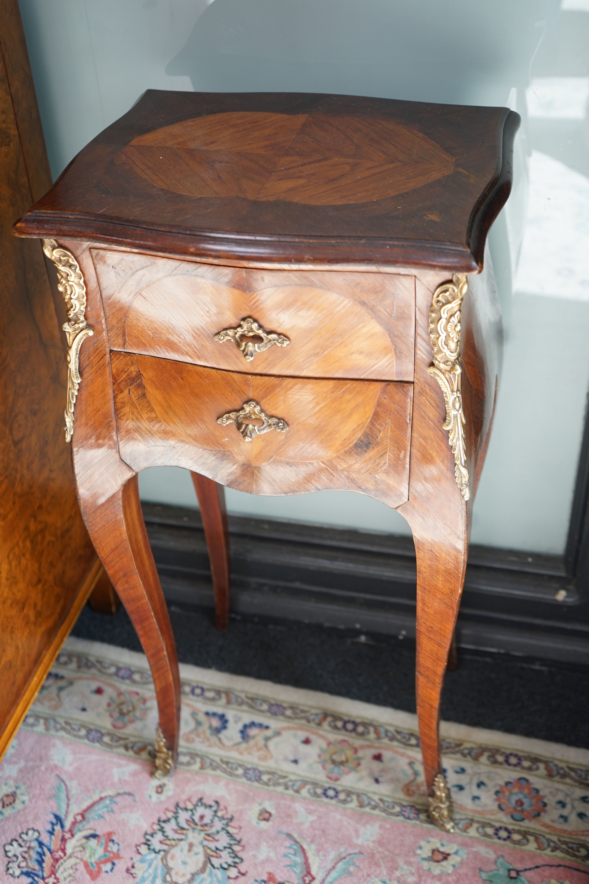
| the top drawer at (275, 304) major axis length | 27.4cm. |
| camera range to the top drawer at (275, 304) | 105.3cm. |
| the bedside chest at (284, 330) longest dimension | 67.7cm. |
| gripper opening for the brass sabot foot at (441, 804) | 2.5cm. |
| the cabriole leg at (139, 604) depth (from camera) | 131.3cm. |
